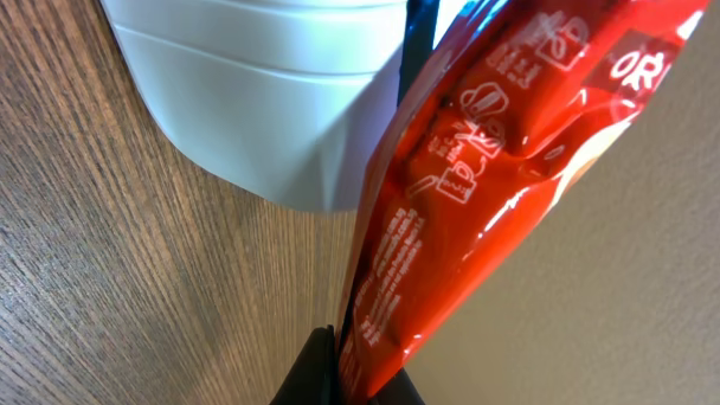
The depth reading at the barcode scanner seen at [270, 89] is 0.065 m.
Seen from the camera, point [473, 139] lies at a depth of 0.056 m.
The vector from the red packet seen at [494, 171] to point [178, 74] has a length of 0.062 m.
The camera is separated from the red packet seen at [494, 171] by 0.055 m.
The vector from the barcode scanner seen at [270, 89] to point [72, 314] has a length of 0.098 m.
